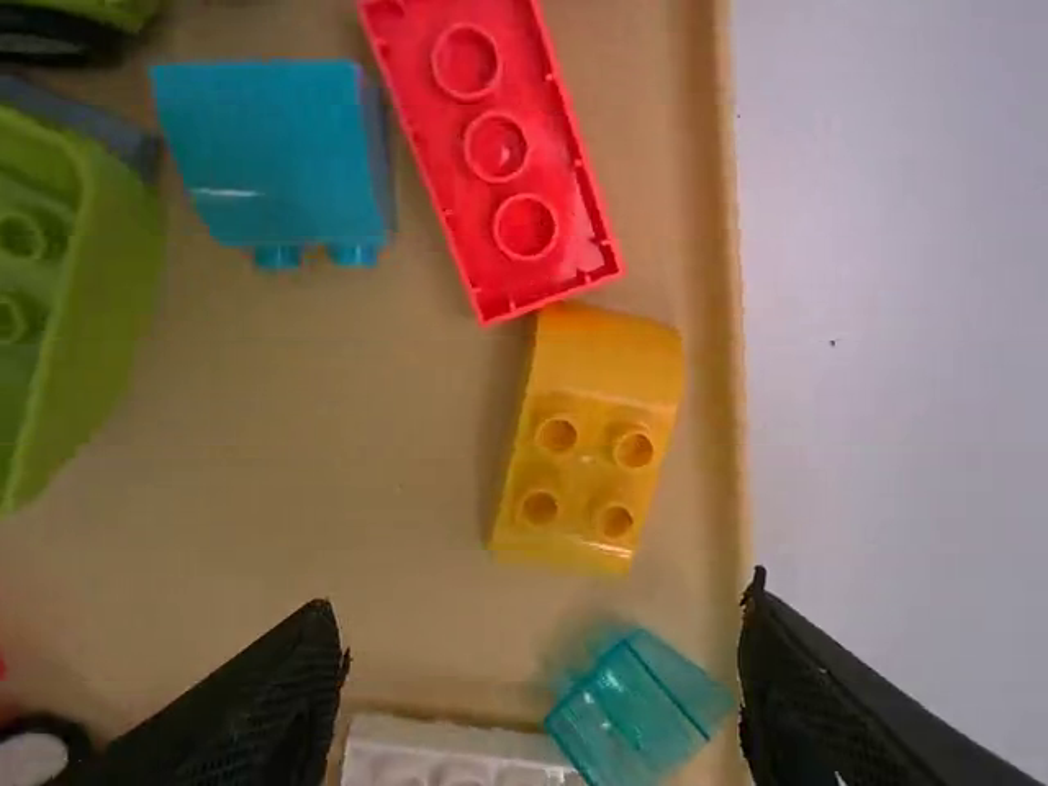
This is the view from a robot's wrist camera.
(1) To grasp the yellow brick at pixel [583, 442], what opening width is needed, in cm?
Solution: 3.1 cm, roughly.
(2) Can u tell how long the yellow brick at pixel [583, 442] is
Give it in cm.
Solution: I'd say 5.7 cm.
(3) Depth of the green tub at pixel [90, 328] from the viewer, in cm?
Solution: The depth is 10.8 cm.
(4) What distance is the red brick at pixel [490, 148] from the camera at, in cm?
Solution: 12.2 cm.
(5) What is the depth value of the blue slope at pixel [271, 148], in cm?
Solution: Approximately 10.5 cm.
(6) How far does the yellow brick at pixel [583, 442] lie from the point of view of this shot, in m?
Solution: The camera is 0.132 m from the yellow brick at pixel [583, 442].
